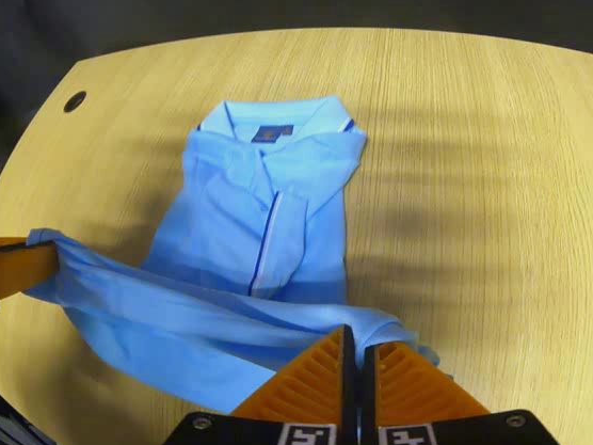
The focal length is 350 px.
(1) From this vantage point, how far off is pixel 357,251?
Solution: 28 cm.
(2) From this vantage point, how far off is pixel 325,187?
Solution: 30 cm.
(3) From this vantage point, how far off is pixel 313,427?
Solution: 7 cm.
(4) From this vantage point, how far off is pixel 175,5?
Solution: 40 cm.
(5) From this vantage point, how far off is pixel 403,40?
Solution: 38 cm.
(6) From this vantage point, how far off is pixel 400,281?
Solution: 26 cm.
